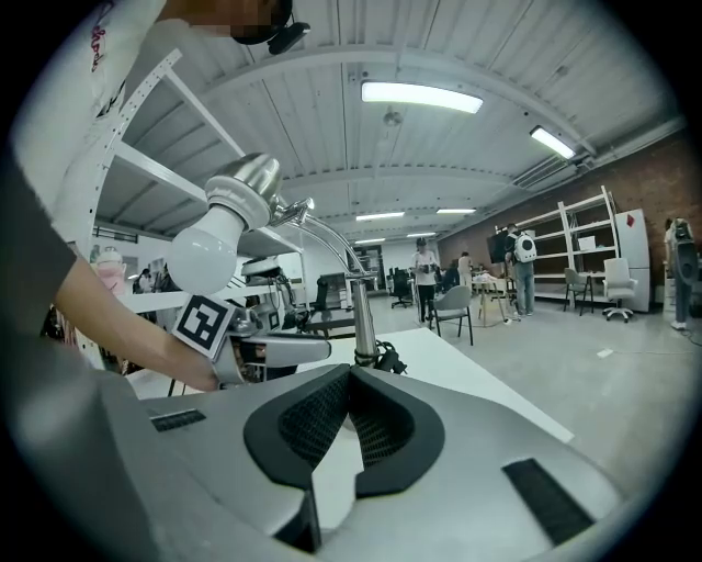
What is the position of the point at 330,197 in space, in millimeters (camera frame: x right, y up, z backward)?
(-442, 1827, -3379)

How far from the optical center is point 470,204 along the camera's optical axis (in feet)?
13.813

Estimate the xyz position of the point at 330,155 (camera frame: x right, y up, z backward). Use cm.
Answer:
(-30.3, 188.2, -213.1)

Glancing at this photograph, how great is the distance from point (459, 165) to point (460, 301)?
2.652 meters

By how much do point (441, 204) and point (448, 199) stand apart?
1.256 feet

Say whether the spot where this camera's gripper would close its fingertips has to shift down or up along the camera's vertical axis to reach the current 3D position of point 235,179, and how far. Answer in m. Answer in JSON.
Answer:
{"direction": "up", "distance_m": 0.122}

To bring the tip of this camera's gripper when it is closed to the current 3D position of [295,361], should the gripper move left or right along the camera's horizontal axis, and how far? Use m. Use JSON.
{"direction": "left", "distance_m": 0.061}

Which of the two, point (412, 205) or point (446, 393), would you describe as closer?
point (446, 393)

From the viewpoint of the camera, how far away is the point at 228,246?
0.097m

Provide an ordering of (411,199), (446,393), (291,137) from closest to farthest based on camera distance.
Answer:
(446,393)
(291,137)
(411,199)

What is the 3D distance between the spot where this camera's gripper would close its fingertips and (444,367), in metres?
0.410

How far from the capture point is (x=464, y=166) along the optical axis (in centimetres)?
243.4

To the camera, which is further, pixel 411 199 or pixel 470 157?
pixel 411 199

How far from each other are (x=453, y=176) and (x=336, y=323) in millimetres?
3346

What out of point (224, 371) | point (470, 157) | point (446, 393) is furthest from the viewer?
point (470, 157)

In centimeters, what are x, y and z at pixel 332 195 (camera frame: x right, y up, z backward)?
(-39.2, 184.4, -336.3)

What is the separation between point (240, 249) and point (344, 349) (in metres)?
1.422

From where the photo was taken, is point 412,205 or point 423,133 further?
point 412,205

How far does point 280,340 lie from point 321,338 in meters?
0.056

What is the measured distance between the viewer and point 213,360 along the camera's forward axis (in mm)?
137

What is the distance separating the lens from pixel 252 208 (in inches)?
4.17

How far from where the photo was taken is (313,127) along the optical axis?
5.142ft

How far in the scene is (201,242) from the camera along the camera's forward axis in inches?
3.24

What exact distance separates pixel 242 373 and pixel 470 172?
414.3cm

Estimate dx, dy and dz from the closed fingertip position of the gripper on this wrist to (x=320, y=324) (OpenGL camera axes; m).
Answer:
(-0.269, -0.351, -1.369)

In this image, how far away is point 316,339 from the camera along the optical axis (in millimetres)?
207

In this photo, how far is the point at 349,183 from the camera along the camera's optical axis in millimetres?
2961
